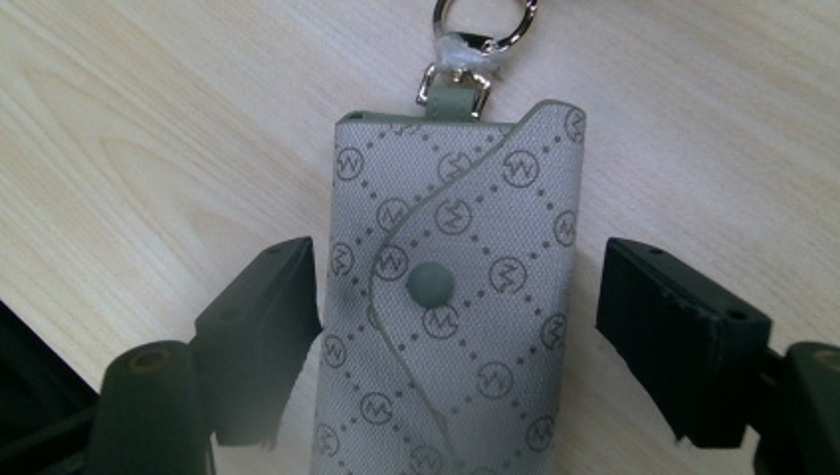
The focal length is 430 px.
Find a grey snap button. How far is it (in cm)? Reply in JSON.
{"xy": [430, 284], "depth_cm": 9.8}
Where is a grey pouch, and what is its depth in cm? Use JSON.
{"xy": [456, 192], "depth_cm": 9.8}
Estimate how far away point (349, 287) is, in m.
0.110
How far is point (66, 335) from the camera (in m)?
0.150
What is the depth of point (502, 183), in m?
0.098
